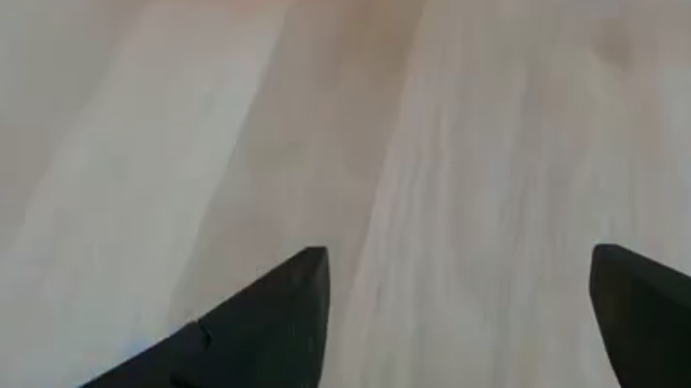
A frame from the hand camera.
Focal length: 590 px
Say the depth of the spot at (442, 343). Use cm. 17.0 cm.
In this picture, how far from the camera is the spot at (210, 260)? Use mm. 170 mm.
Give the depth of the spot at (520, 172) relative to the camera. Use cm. 19.9 cm.
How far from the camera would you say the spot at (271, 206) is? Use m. 0.180 m.
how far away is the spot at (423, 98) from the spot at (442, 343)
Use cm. 8.6 cm.
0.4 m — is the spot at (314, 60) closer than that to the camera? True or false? True.
